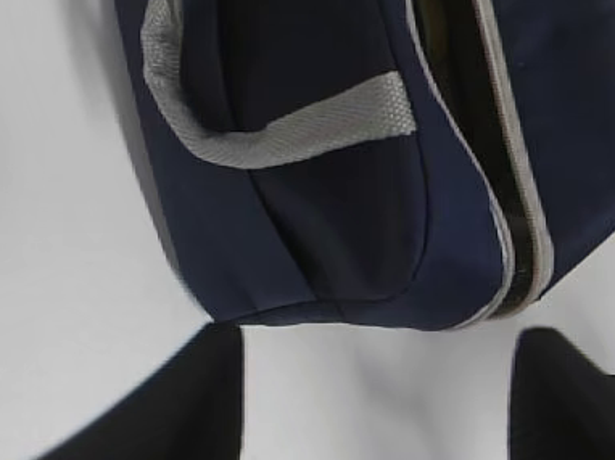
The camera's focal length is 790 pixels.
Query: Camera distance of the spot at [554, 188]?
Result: Depth: 29.2 cm.
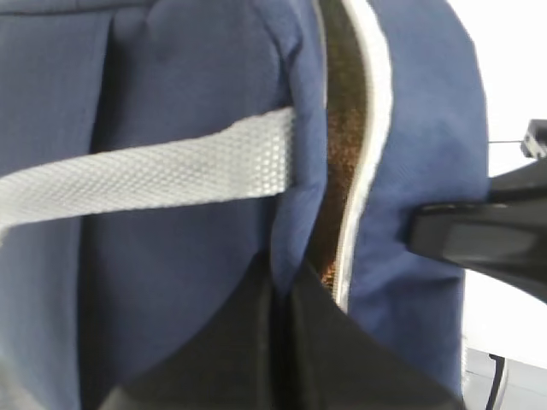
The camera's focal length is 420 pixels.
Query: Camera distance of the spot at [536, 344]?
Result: Depth: 73.9 cm.
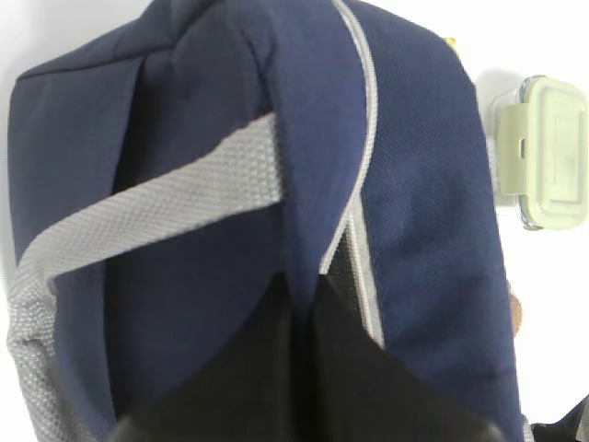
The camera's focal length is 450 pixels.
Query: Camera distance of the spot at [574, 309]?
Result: Depth: 54.5 cm.
